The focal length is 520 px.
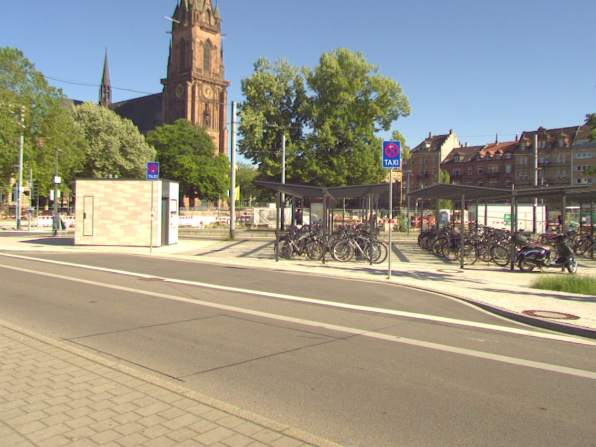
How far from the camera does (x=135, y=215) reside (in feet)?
72.3

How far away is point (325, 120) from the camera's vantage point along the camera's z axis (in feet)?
192

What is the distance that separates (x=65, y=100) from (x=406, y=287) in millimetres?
65364

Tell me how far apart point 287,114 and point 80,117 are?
28.6 m

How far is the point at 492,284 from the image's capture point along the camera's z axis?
12853 mm

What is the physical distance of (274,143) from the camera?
6105 centimetres

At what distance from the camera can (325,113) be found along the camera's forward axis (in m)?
59.1

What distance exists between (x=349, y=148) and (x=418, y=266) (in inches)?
1891

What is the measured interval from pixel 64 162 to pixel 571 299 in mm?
64513

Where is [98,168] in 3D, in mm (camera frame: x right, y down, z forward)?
(-26944, -7157, 69830)

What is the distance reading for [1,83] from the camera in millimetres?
59828

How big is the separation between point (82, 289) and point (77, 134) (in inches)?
2601

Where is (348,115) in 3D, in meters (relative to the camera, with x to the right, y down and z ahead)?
(6.06, -12.67, 62.44)

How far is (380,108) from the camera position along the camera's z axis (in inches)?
2336

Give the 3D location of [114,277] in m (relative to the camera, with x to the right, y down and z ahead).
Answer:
(-4.37, 1.26, 12.48)

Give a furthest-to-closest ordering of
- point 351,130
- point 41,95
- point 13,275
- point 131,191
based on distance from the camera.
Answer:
point 41,95 → point 351,130 → point 131,191 → point 13,275

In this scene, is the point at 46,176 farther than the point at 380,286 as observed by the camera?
Yes

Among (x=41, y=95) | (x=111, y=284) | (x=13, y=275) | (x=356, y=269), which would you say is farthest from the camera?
(x=41, y=95)

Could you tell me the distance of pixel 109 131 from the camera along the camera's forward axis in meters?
73.3

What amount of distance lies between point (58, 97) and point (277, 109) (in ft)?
91.7

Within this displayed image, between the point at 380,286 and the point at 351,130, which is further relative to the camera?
the point at 351,130

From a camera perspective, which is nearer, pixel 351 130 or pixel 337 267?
pixel 337 267

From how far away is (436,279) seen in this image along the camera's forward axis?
1328cm
